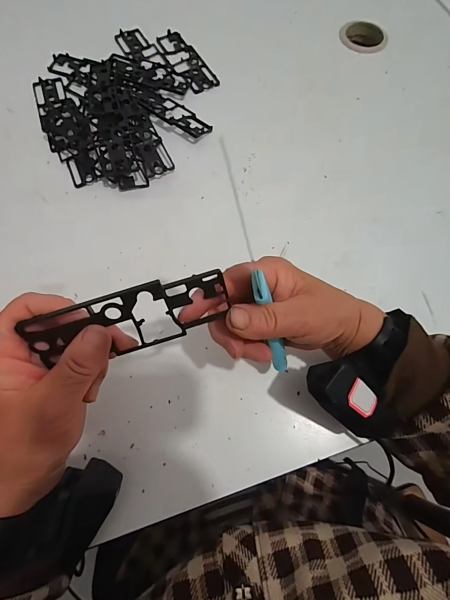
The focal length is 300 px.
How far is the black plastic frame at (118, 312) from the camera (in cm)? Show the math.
Opposite edges: (28, 347), (226, 289)
True size ≈ 12.7 cm
Size in pixels = √((226 - 28)² + (347 - 289)²) = 206 px
Depth = focal length · true size / size in pixels = 300 · 12.7 / 206 = 18.5 cm
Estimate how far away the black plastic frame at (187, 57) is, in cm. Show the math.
Opposite edges: (163, 35), (207, 90)
True size ≈ 9.7 cm
Size in pixels = √((207 - 163)² + (90 - 35)²) = 70 px
Depth = focal length · true size / size in pixels = 300 · 9.7 / 70 = 41.6 cm
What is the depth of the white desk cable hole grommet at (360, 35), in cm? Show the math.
Opposite edges: (339, 36), (387, 36)
True size ≈ 7.0 cm
Size in pixels = 387 - 339 = 48 px
Depth = focal length · true size / size in pixels = 300 · 7.0 / 48 = 43.8 cm
